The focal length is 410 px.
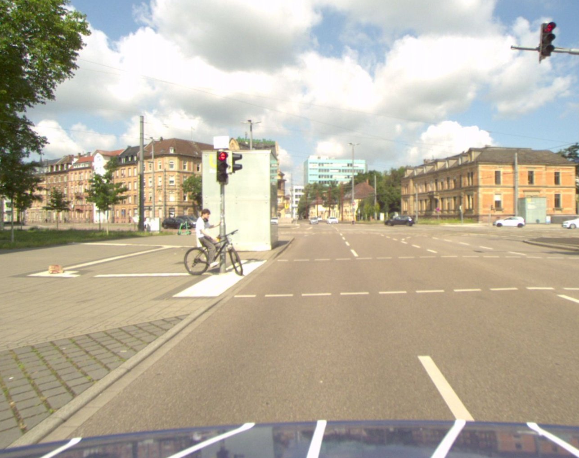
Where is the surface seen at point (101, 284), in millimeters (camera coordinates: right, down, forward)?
(-4686, 1387, 10879)

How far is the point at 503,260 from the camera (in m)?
12.7

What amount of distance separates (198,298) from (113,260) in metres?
8.66

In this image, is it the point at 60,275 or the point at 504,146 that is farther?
the point at 504,146

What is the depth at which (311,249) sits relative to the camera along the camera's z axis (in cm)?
1960

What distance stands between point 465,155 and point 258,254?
7080 centimetres

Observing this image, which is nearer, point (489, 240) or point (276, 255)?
point (276, 255)

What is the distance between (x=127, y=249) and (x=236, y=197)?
6.64m

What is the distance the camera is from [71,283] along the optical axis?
11.3m

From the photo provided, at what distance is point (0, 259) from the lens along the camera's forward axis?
16.4 metres

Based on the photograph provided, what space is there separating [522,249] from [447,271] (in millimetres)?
9662

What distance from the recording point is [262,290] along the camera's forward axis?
30.1ft

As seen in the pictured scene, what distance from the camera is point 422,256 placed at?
47.1 ft

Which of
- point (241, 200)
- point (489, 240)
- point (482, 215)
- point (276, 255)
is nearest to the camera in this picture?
point (276, 255)

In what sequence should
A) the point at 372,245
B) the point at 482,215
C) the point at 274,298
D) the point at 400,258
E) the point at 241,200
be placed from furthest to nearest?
the point at 482,215 > the point at 372,245 > the point at 241,200 > the point at 400,258 > the point at 274,298

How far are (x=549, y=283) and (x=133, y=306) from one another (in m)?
8.65

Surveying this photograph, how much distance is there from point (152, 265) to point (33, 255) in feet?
20.8

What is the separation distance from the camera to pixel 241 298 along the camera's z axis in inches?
333

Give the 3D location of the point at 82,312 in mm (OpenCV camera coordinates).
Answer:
(-3693, 1502, 7808)

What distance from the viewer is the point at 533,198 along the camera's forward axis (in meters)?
61.2

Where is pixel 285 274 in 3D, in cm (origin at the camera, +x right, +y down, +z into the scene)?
(-2, 124, 1138)

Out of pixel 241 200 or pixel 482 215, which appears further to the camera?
pixel 482 215

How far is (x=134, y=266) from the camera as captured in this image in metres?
14.5
